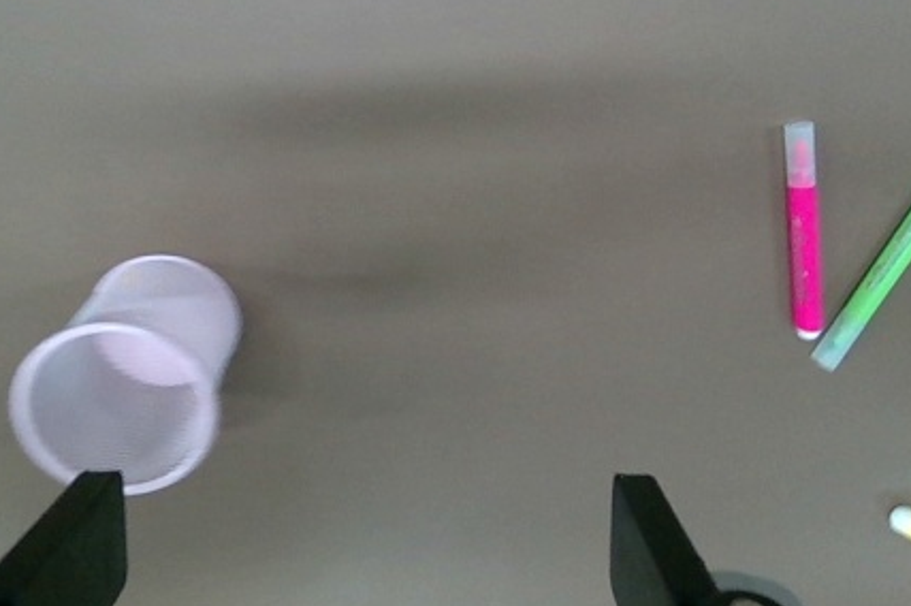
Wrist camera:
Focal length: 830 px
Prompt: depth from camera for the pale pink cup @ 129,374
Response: Roughly 465 mm

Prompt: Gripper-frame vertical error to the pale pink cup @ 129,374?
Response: Down by 74 mm

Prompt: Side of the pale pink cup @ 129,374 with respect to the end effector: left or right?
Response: Left

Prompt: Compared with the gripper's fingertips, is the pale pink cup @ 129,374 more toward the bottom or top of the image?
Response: Top

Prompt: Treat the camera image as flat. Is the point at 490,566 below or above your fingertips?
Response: Below

